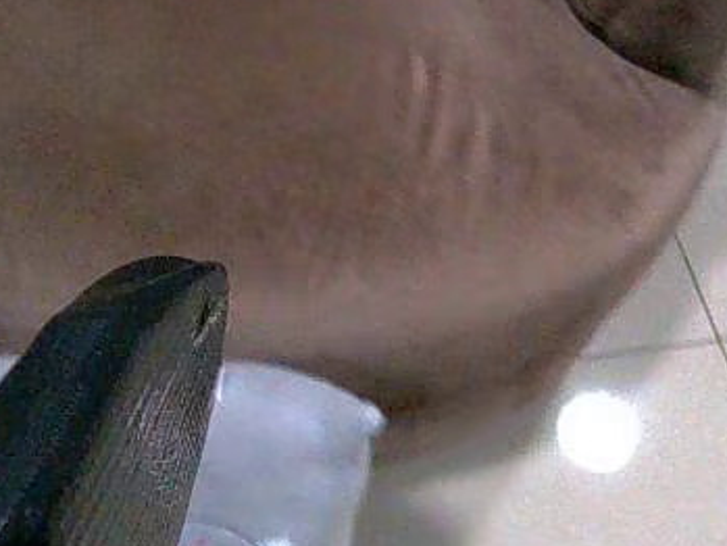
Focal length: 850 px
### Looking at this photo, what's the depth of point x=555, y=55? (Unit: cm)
About 58.6 centimeters from the camera.

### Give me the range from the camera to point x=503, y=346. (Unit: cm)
It's about 56.3 centimeters away.

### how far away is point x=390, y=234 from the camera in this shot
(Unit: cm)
50.1 centimeters, roughly.

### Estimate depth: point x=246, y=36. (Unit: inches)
Maybe 21.6 inches.

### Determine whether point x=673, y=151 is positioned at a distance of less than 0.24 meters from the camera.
No.

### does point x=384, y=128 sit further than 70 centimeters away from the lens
No.

